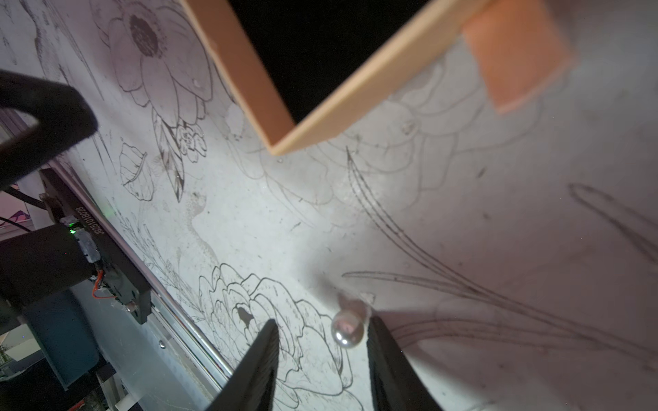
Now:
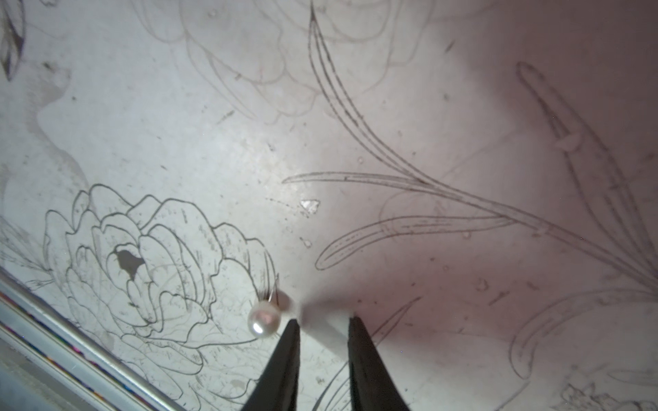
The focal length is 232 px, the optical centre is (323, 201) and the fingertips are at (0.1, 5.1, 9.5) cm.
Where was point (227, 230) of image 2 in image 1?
[305, 306]
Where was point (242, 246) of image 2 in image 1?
[317, 319]
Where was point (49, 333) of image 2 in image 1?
[204, 351]
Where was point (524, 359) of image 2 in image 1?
out of view
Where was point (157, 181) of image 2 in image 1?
[257, 265]
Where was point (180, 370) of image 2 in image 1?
[283, 402]
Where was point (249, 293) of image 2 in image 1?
[327, 356]
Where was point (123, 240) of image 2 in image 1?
[240, 300]
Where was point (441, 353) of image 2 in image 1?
out of view
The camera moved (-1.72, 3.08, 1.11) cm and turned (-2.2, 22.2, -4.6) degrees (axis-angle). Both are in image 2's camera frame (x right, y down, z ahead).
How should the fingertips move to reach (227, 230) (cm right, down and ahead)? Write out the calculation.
Match in image 1: (305, 306)
Lens distortion: small
With the camera's turn undone = (305, 306) rotated by (2.2, -22.2, 4.6) degrees = (198, 302)
Parallax in y = 302 - 230 = 72 px
Pixels from centre = 302 - 201 = 101 px
Depth = (focal length * move down - pixels from centre * move ahead) / parallax = (232 * 3.08 - 101 * 1.11) / 72 = (714.56 - 112.11) / 72 = 602.45 / 72 = 8.4 cm
Right of the camera = (x - centre x) * depth / focal length = (227 - 323) * 8.4 / 232 = -3.5 cm
Down from the camera = (y - centre y) * depth / focal length = (230 - 201) * 8.4 / 232 = 1.1 cm
Offset = (right, down, depth) - fingertips = (-3.5, 1.1, 8.4) - (0.1, 5.1, 9.5) = (-3.6, -4.0, -1.1) cm
Between the fingers? no
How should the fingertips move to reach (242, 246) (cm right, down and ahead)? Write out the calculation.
Match in image 1: (317, 319)
Lens distortion: small, but non-square pixels can throw off triangulation
Estimated depth: about 9.5 cm
Right of the camera = (x - centre x) * depth / focal length = (242 - 323) * 9.5 / 232 = -3.3 cm
Down from the camera = (y - centre y) * depth / focal length = (246 - 201) * 9.5 / 232 = 1.8 cm
Offset = (right, down, depth) - fingertips = (-3.3, 1.8, 9.5) - (0.1, 5.1, 9.5) = (-3.4, -3.3, 0.0) cm
Between the fingers? no
